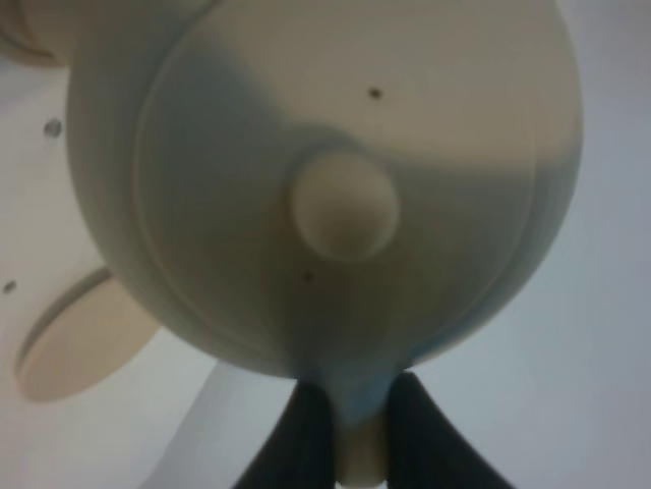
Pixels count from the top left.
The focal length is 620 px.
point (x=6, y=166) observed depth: 9.5 in
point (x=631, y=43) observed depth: 14.9 in
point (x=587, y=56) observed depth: 15.4 in
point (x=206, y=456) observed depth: 27.1 in
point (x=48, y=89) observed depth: 9.2 in
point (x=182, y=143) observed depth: 4.0 in
